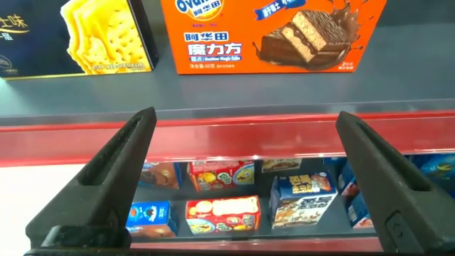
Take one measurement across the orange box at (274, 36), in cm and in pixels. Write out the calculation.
Actual span ~ 17.6 cm
Endpoints: (169, 36), (370, 36)
Span in pixels = 370 - 169 = 201 px
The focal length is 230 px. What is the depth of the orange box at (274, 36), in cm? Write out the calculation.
Distance = focal length * actual span / span in pixels = 230 * 17.6 / 201 = 20.1 cm
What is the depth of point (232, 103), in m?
0.21
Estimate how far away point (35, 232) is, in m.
0.06
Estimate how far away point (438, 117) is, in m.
0.20
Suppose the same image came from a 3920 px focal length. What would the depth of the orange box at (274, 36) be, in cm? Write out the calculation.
Distance = focal length * actual span / span in pixels = 3920 * 17.6 / 201 = 343.2 cm
